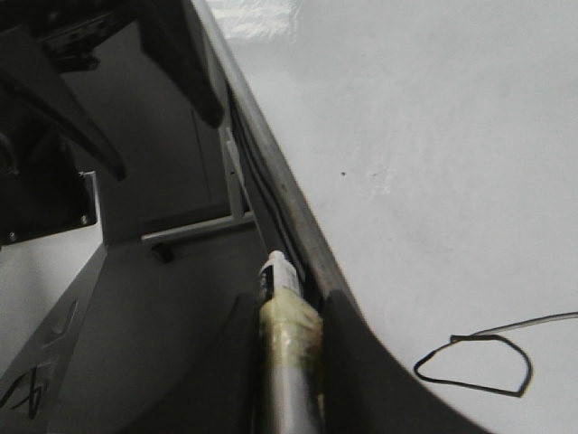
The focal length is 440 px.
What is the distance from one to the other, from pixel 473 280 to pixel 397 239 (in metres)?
0.06

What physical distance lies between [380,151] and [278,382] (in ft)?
0.86

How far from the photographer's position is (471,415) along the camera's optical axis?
23.0 cm

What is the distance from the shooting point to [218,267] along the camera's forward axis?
5.004 feet

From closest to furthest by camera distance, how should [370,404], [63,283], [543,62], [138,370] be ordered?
[370,404], [543,62], [63,283], [138,370]

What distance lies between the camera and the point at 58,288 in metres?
0.46

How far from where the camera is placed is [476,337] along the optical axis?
0.24 metres

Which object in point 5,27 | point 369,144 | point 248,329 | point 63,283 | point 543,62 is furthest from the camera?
point 63,283

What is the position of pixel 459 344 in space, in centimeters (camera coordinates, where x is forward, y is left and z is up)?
(24.6, -9.2, -7.5)

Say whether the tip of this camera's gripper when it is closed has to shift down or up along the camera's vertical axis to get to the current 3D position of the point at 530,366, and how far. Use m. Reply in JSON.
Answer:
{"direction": "down", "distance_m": 0.047}

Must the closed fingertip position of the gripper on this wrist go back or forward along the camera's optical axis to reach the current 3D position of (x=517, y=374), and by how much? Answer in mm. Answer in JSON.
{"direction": "forward", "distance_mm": 107}

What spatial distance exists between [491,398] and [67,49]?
283 millimetres

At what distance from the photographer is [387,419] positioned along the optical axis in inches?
2.49

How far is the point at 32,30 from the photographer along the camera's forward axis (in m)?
0.21

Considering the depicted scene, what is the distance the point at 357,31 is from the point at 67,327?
0.43 metres

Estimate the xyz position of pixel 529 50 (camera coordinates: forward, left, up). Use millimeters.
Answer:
(275, -146, 97)

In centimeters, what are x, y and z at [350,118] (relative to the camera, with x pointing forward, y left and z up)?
(35.9, -4.7, 7.2)

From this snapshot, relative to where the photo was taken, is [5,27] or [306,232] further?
[306,232]

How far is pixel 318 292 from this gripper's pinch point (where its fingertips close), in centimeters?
20.8

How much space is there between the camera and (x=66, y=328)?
49.2cm

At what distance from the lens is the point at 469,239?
0.26 meters

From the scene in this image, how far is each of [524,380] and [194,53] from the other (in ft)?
0.76

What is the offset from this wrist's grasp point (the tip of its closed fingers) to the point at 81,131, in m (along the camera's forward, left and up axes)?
(0.097, 0.102, 0.068)

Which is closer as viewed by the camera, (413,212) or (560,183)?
(560,183)

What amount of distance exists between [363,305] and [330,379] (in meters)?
0.20

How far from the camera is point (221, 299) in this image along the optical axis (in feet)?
4.73

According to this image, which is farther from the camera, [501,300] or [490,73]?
[490,73]
